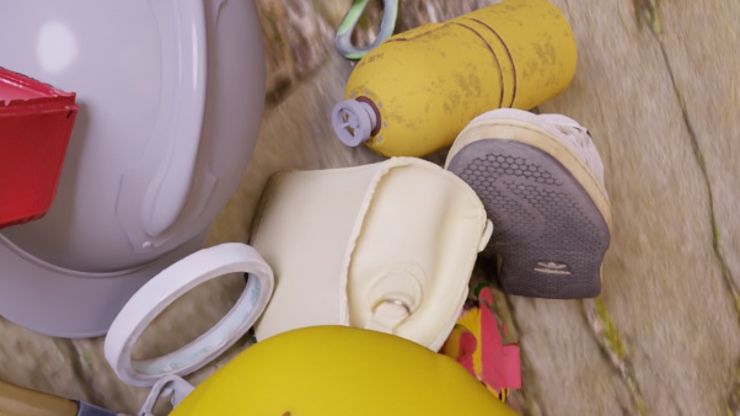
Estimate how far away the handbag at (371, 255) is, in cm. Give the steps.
Edge pixels: (250, 234), (492, 234)
Actual size ≈ 12.9 cm
Size in the image = 492 − 250 = 242 px
Focal length ≈ 1130 px
Distance = focal length × actual size / size in the image = 1130 × 12.9 / 242 = 60.2 cm
